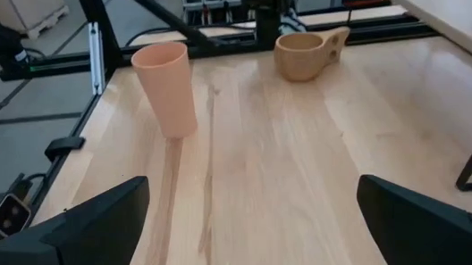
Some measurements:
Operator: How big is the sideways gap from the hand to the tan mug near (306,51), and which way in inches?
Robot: Right by 5.0 in
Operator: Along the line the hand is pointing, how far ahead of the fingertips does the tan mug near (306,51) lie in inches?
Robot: 16.5 in
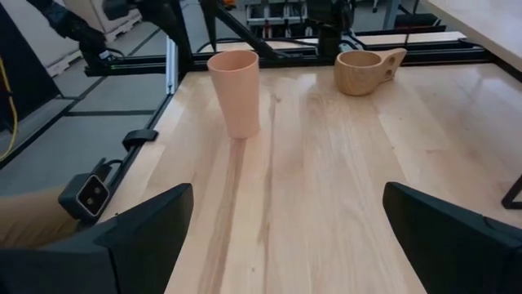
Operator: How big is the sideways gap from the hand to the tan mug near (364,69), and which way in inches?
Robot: Right by 7.0 in
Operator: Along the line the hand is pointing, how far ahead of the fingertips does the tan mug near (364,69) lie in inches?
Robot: 16.2 in
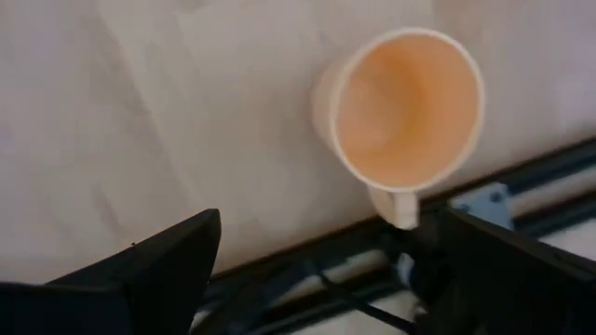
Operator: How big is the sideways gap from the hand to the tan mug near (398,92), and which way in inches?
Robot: Right by 2.7 in
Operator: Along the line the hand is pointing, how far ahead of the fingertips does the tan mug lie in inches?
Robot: 6.1 in
